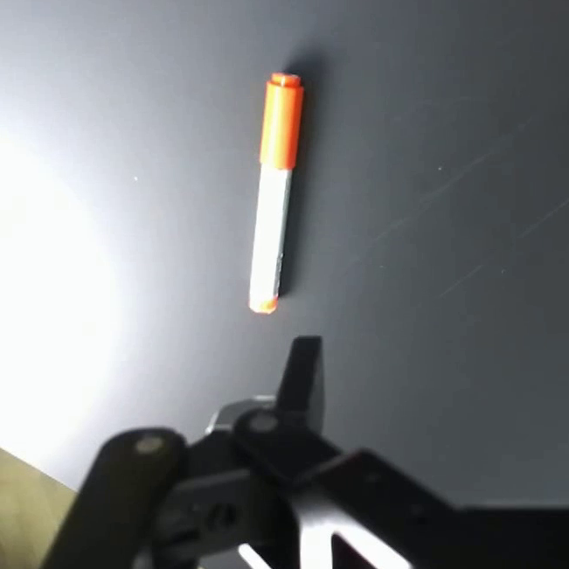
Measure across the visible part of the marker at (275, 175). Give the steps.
Actual span ~ 14.3 cm
Endpoints: (262, 313), (286, 73)
Span in the image = sqrt((286 - 262)**2 + (313 - 73)**2) = 241 px
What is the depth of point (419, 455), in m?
0.476
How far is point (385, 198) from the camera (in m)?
0.387
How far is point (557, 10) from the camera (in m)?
0.350
